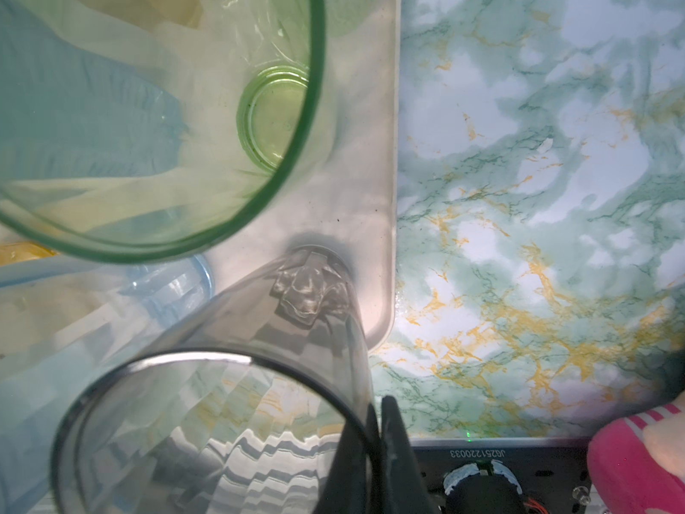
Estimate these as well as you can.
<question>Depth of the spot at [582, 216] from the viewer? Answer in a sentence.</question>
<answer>The distance from the camera to the spot at [582, 216] is 18.8cm.</answer>
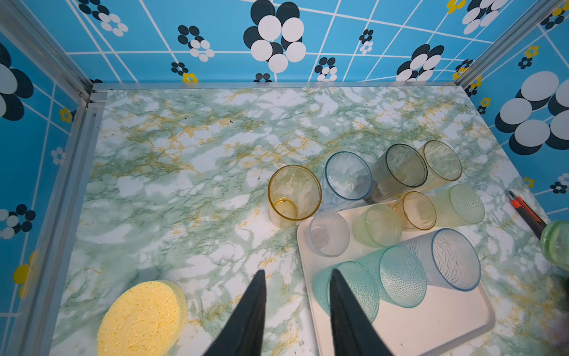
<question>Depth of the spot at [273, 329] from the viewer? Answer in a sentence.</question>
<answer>The distance from the camera to the spot at [273, 329] is 34.0cm.</answer>
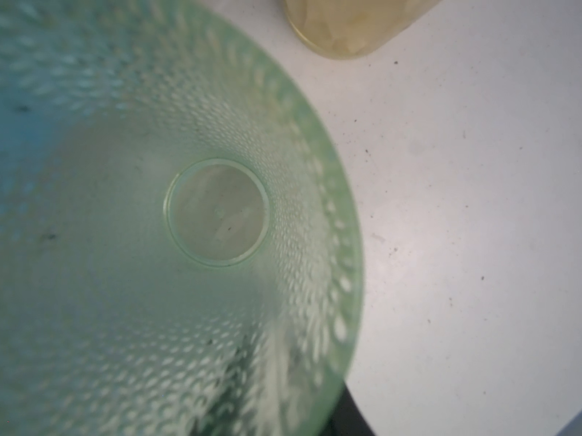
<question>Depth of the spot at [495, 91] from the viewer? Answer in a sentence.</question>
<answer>The distance from the camera to the spot at [495, 91] is 11.0cm.</answer>
